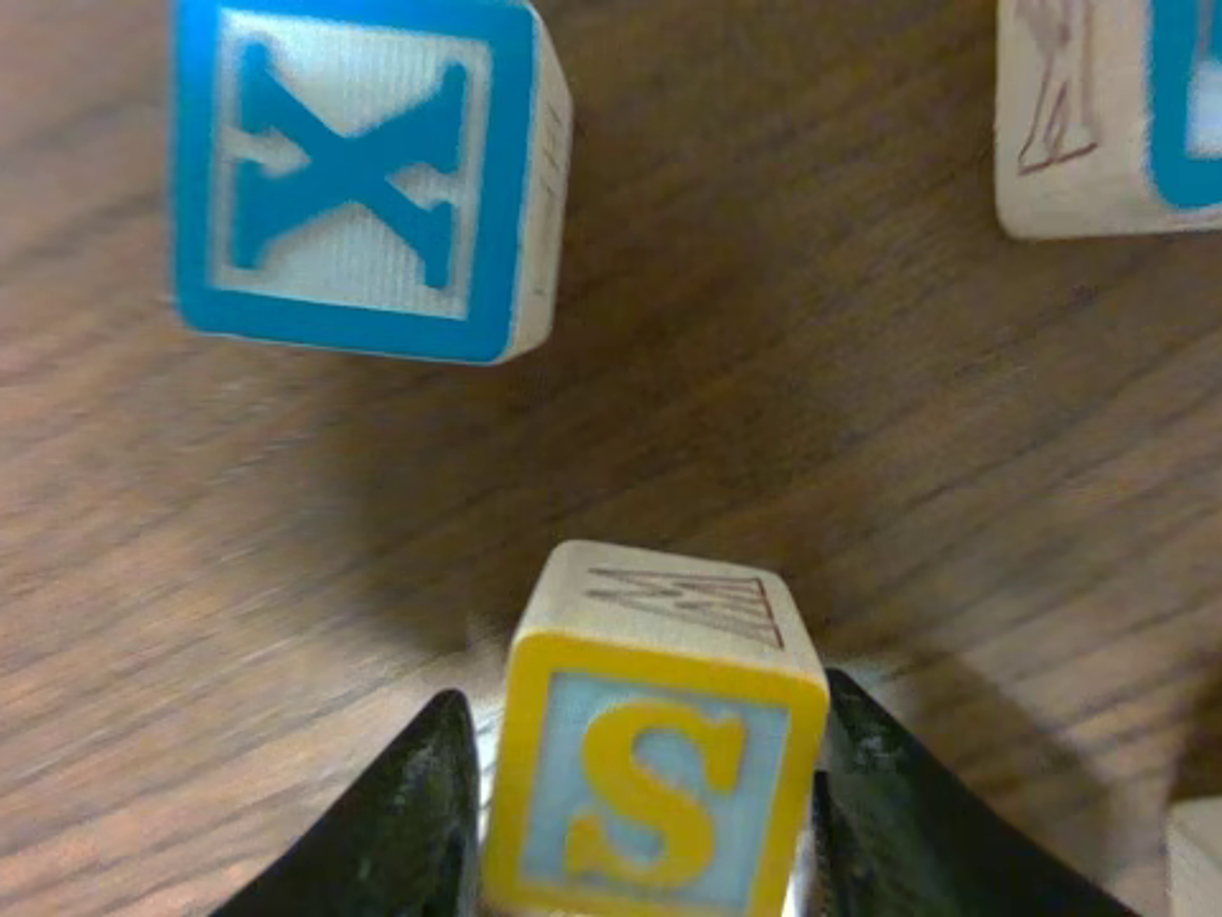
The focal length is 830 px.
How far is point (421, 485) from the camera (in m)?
0.10
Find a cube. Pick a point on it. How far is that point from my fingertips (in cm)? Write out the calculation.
Where the fingertips would meet: at (619, 758), depth ≈ 9.5 cm
Cube: at (665, 701), depth ≈ 7.6 cm
Forward = object depth − fingertip depth = 7.6 − 9.5 = -1.9 cm
Right of the fingertips ≈ 0.4 cm
Down from the fingertips ≈ -1.2 cm
Distance = √(forward² + right² + down²) = √((-1.9)² + 0.4² + (-1.2)²) = 2.3 cm
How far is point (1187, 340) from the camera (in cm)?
9.7
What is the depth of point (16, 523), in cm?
10.9
